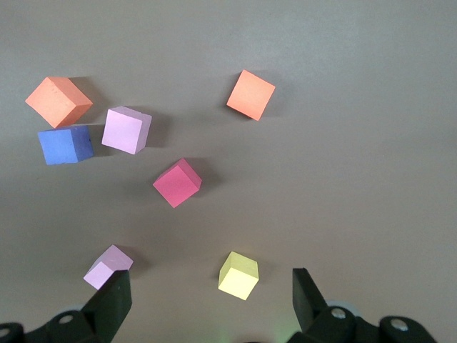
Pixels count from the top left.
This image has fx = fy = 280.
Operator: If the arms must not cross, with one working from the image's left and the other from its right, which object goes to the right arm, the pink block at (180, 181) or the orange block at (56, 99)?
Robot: the pink block
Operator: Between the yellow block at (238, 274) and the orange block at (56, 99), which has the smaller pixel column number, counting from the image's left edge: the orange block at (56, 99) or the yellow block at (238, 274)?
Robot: the orange block
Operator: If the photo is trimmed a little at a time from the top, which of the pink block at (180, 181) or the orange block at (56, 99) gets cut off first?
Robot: the orange block
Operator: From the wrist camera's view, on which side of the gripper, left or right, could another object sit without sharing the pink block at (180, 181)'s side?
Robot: right
